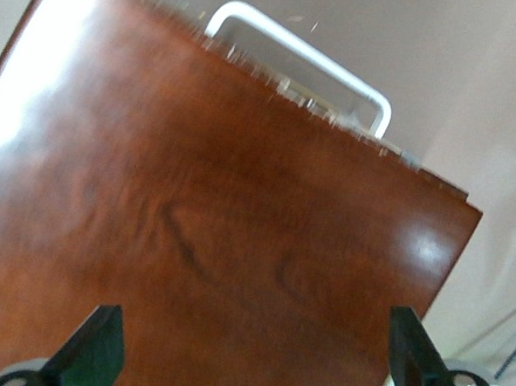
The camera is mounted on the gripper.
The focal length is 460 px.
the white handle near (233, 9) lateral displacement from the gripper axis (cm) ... 3.2 to the left
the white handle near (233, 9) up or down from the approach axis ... up
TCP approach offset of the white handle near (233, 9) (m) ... 0.213
